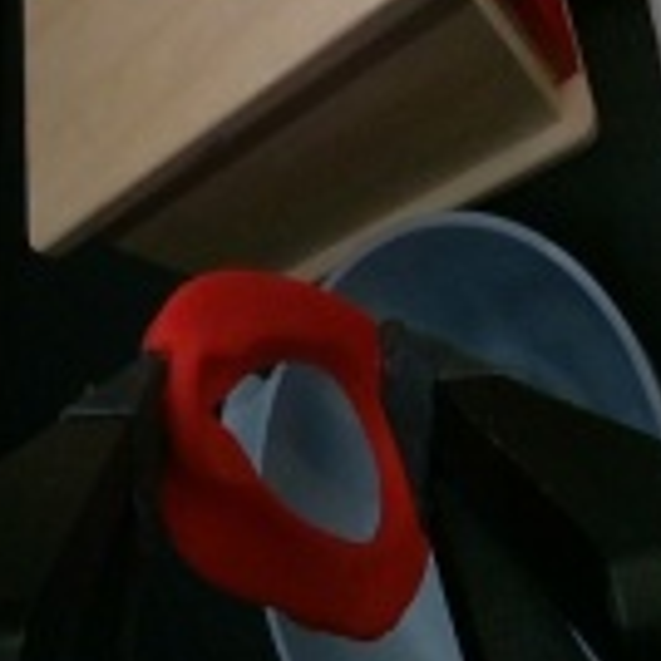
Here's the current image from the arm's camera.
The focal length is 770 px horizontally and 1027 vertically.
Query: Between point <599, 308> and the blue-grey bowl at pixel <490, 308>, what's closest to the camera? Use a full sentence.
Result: Of the two, point <599, 308> and the blue-grey bowl at pixel <490, 308>, the one nearest the camera is point <599, 308>.
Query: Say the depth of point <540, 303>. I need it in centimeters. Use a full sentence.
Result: In camera coordinates, point <540, 303> has a depth of 23.2 cm.
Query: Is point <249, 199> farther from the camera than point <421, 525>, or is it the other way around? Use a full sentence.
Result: Seen from the camera, of point <249, 199> and point <421, 525> the further one is point <249, 199>.
